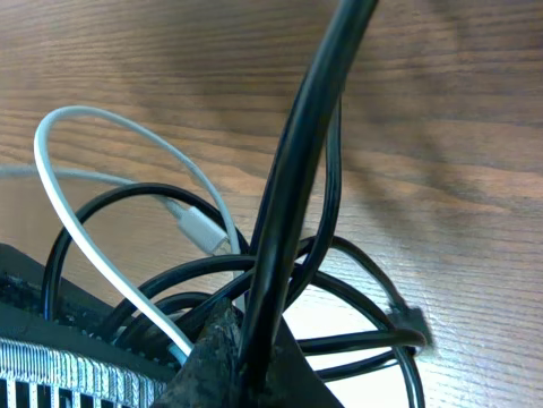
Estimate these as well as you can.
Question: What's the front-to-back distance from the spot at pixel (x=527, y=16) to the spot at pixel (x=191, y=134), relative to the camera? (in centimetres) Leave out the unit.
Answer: 7.9

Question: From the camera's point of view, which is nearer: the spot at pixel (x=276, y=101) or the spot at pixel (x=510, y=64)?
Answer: spot at pixel (x=510, y=64)

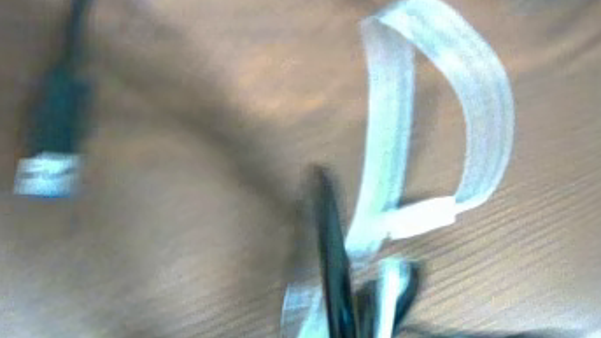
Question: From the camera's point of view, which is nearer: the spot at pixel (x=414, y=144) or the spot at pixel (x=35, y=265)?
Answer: spot at pixel (x=35, y=265)

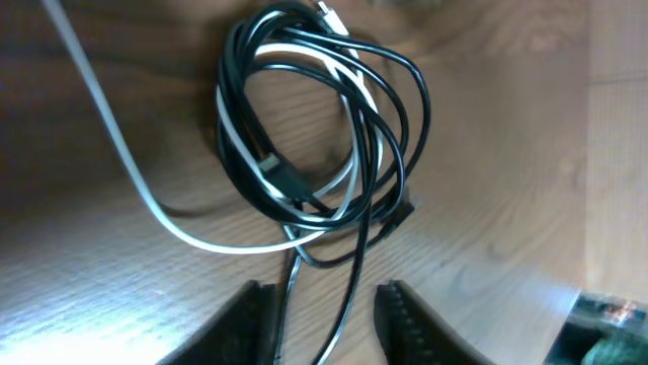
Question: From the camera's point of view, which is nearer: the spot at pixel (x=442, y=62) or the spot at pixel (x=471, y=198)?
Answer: spot at pixel (x=442, y=62)

